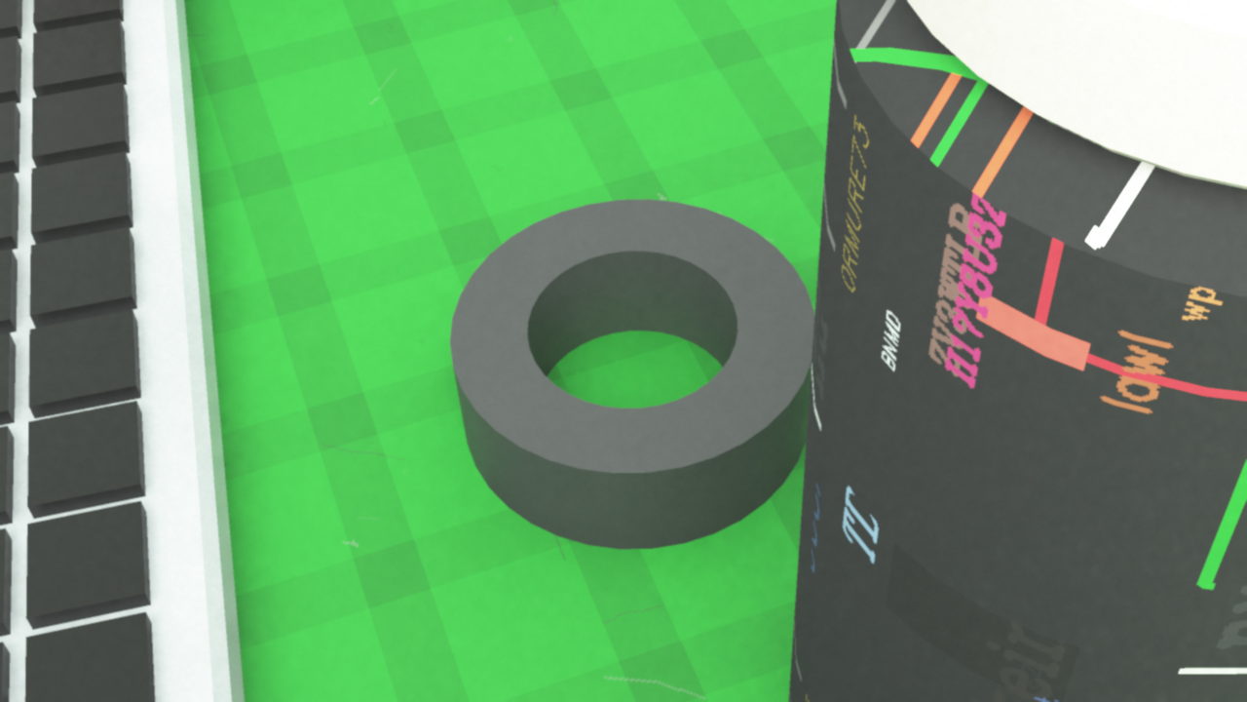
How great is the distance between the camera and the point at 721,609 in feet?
0.794

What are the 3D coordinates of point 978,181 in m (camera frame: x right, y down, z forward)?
(0.024, -0.012, 0.115)

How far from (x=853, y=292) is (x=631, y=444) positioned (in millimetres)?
103

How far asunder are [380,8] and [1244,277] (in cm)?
25.6

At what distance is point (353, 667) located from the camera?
0.238 m

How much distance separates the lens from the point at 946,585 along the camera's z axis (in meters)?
0.147

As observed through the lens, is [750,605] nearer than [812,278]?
Yes

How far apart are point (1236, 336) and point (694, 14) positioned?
23.3cm

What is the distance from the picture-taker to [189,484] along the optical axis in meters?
0.243

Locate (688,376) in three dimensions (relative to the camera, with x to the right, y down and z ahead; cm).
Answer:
(1.1, 0.4, 27.1)

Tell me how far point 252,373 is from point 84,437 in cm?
3.6

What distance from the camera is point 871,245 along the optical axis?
13.1 cm

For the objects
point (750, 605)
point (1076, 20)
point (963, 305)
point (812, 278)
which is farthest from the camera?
point (812, 278)

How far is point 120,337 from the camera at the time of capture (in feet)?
0.847

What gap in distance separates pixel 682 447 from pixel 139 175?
113 mm

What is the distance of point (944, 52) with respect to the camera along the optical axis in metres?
0.119

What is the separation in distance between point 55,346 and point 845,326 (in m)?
0.157

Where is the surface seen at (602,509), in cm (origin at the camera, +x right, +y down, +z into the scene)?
(-0.3, 2.3, 24.3)

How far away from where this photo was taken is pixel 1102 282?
112 millimetres

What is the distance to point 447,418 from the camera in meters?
0.268

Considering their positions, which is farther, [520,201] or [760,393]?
[520,201]

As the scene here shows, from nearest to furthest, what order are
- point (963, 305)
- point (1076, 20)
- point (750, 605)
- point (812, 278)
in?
point (1076, 20)
point (963, 305)
point (750, 605)
point (812, 278)
